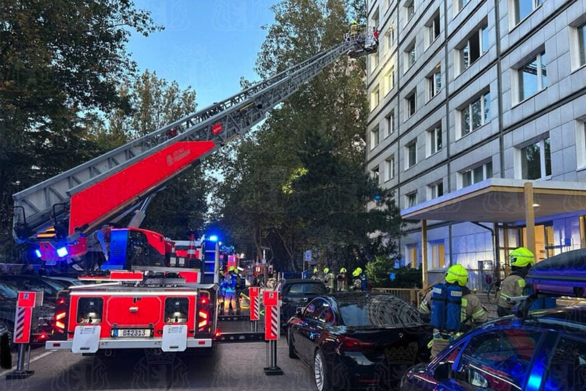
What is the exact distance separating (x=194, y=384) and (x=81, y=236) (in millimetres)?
4184

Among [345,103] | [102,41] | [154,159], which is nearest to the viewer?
[154,159]

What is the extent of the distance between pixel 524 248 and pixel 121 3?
51.6 feet

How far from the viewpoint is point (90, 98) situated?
16781 millimetres

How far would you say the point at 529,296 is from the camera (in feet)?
10.3

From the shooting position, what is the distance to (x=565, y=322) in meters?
2.84

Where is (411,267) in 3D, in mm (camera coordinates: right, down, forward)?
(5681, 3447, 21938)

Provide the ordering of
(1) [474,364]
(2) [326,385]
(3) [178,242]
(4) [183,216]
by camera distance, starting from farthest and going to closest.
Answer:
(4) [183,216]
(3) [178,242]
(2) [326,385]
(1) [474,364]

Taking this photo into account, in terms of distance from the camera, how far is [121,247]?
9.56 m

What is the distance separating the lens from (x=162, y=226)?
26.7 m

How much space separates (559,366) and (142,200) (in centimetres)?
918

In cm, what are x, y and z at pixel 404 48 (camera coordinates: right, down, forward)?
(653, -860, 2675)

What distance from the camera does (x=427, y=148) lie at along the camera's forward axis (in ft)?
74.9

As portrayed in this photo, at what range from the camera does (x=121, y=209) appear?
968 centimetres

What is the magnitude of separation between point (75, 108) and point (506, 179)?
14827mm

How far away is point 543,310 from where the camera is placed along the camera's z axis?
3297mm

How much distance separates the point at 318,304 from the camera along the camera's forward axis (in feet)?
24.7

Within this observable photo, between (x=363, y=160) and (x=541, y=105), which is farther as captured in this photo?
(x=363, y=160)

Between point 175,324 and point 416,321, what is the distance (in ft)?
11.4

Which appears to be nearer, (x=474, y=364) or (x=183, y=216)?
(x=474, y=364)

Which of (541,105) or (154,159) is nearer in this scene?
(154,159)

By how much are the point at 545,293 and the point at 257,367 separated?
5.82 metres

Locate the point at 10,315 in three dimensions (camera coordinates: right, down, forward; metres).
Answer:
(-5.68, 2.41, 9.20)
